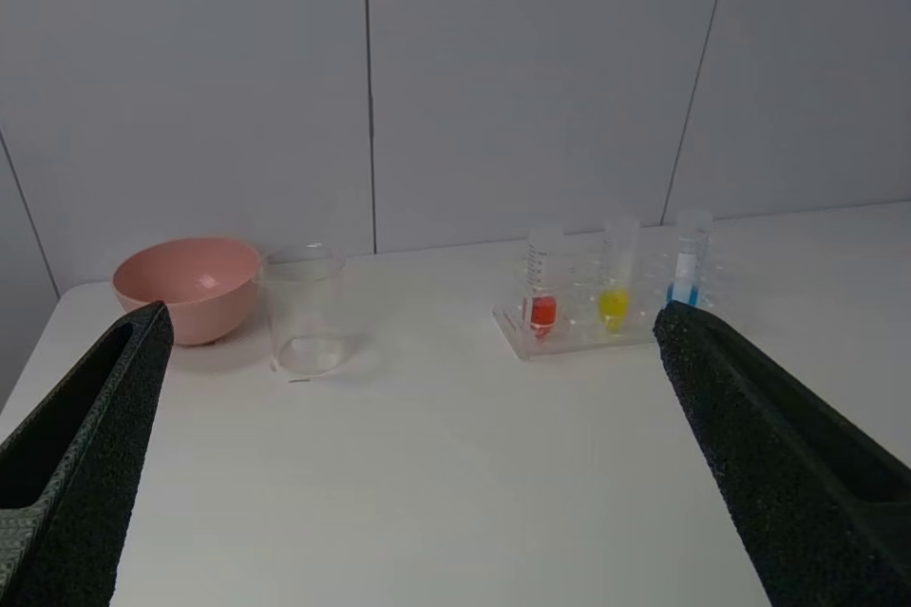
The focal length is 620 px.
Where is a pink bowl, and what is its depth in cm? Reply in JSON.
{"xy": [196, 272], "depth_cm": 67.5}
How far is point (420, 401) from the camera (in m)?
0.548
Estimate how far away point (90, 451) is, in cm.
8.2
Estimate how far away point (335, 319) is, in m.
0.652
